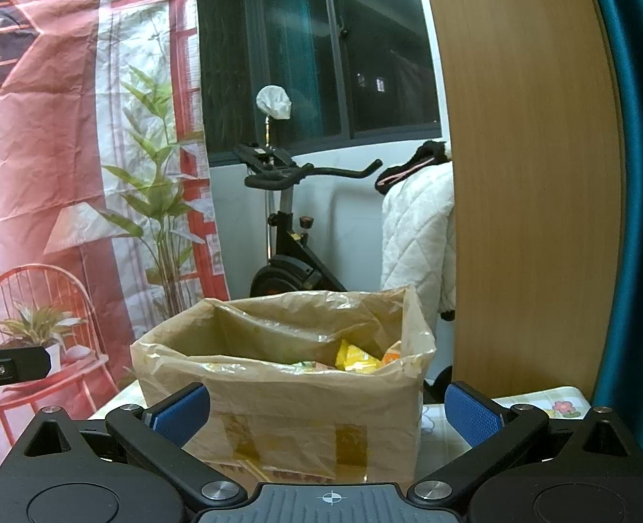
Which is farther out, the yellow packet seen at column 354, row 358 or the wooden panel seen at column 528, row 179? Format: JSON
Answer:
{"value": "wooden panel"}
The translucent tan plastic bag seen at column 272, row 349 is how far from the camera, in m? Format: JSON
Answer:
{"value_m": 0.498}
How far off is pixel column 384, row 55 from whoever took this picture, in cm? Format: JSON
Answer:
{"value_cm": 139.8}
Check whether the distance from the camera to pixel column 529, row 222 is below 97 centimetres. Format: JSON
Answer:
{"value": true}
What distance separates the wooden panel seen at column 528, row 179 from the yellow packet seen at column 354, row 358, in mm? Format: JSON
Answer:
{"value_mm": 413}
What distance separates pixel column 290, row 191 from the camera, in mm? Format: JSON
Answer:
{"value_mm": 1375}
